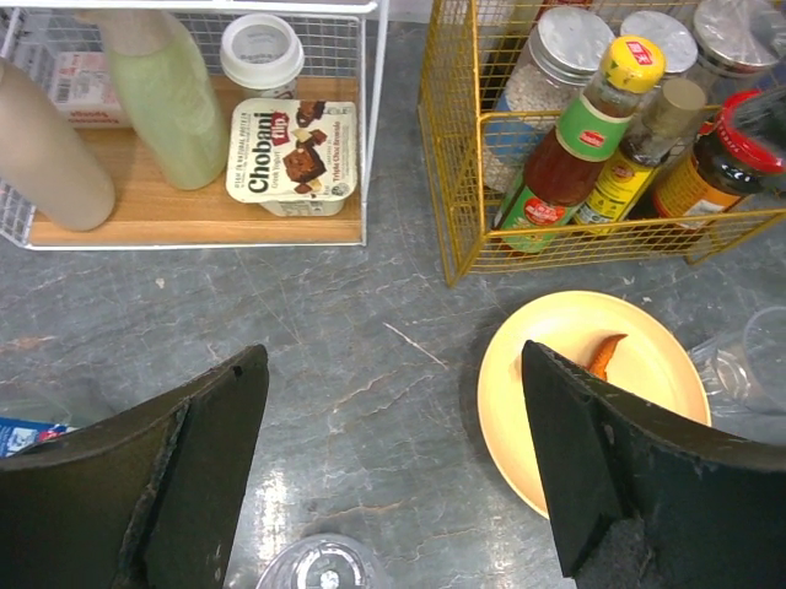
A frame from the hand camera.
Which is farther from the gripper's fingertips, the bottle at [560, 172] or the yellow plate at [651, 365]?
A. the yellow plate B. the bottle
A. the yellow plate
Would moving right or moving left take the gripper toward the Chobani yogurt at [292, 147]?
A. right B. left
B. left
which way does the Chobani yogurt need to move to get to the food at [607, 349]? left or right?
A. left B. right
B. right
